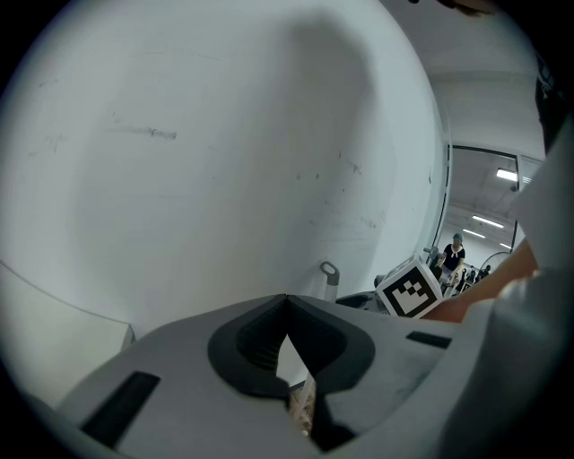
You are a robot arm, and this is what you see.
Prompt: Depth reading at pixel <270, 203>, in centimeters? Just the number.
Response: 15.9

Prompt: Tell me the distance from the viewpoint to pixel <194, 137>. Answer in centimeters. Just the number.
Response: 10.0

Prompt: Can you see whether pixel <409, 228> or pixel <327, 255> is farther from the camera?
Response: pixel <409, 228>

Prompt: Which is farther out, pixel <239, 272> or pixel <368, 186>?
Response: pixel <368, 186>

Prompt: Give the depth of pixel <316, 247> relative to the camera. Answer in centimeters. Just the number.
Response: 21.8

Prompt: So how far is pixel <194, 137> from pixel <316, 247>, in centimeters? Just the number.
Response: 21.6

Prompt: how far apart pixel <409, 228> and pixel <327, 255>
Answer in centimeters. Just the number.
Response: 53.3

